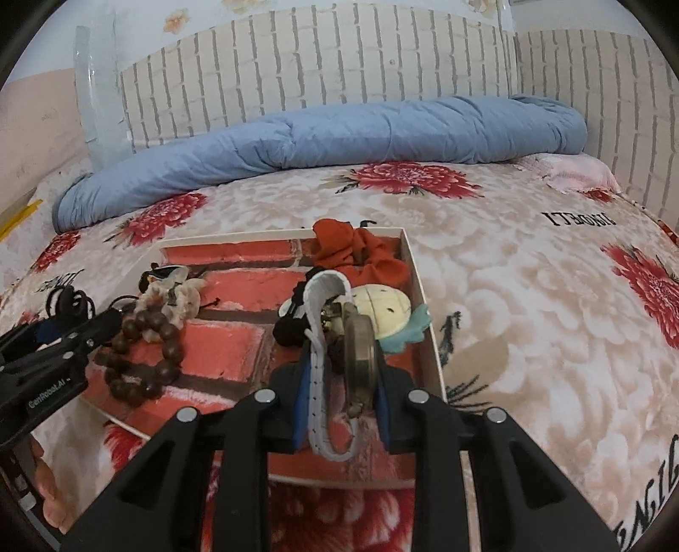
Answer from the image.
camera to the point at [407, 221] longer than camera to the point at [477, 232]?
1. Yes
2. No
1
Quick one: depth of the point at [279, 466]?
1. 20.7cm
2. 7.6cm
3. 12.5cm
4. 34.1cm
3
the point at [468, 324] further than 30cm from cam
1. Yes
2. No
2
How far away from the viewer does the point at [143, 151] sit?
1. 64.8cm
2. 33.6cm
1
Out of the point at [148, 166] and the point at [273, 219], which is closer in?
1. the point at [273, 219]
2. the point at [148, 166]
1
